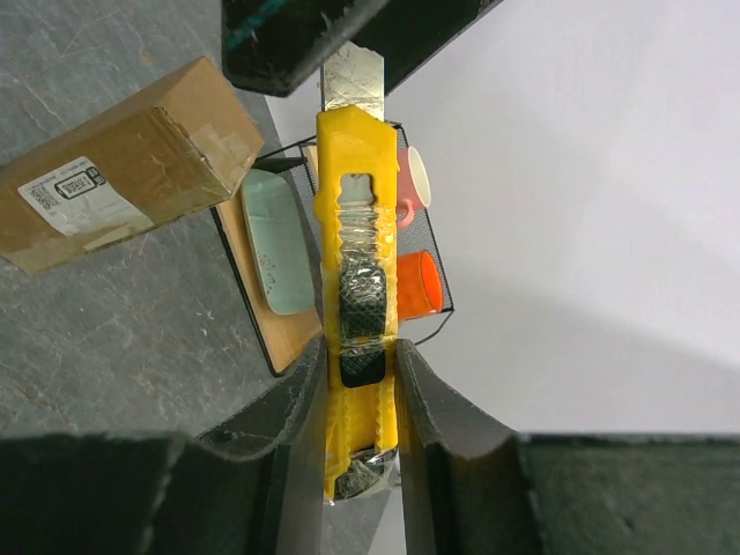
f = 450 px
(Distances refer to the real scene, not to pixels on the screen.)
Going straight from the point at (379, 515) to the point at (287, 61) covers 92.8 cm.
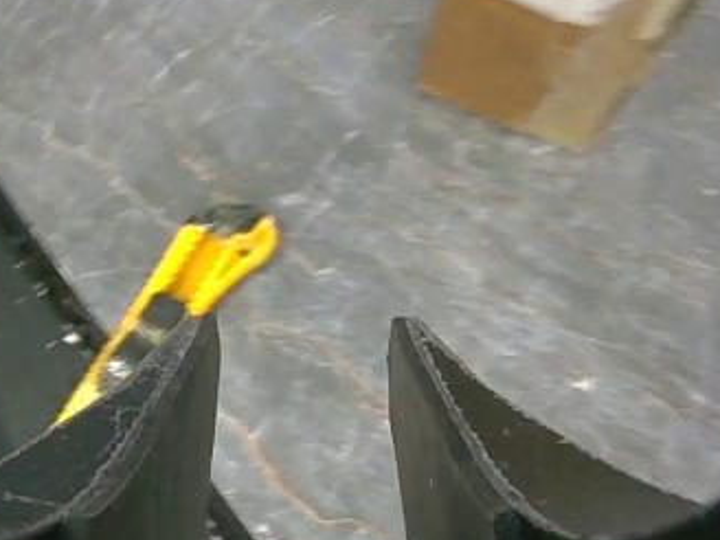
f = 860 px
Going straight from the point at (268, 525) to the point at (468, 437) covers 21.4 cm.
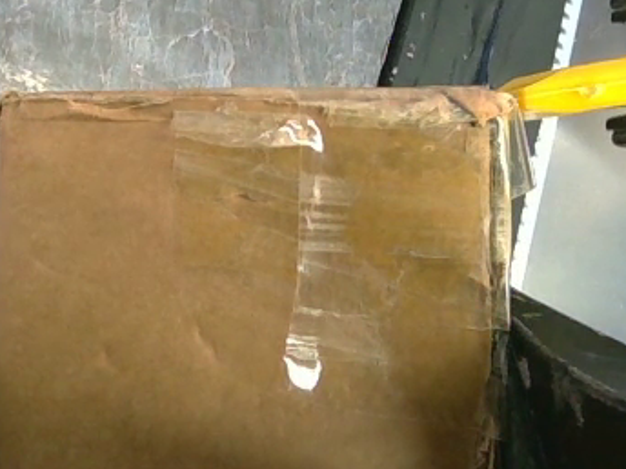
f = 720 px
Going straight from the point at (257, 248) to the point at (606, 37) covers 46.3 cm.
